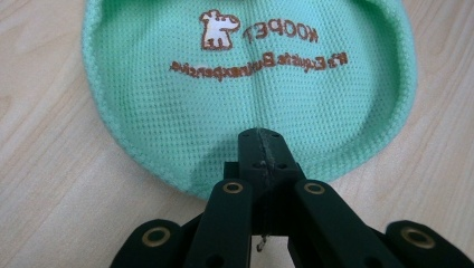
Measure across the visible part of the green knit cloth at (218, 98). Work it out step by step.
Real size: about 13.5 cm
Endpoints: (95, 98), (413, 98)
Apparent size = 413 - 95 = 318 px
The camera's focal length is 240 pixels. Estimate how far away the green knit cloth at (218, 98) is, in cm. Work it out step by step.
Distance from the camera = focal length * real size / apparent size = 240 * 13.5 / 318 = 10.2 cm
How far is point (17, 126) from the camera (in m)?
0.106
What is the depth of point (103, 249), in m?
0.098
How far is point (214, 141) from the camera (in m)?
0.095
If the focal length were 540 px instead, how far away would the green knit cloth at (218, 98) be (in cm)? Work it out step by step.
Distance from the camera = focal length * real size / apparent size = 540 * 13.5 / 318 = 22.9 cm
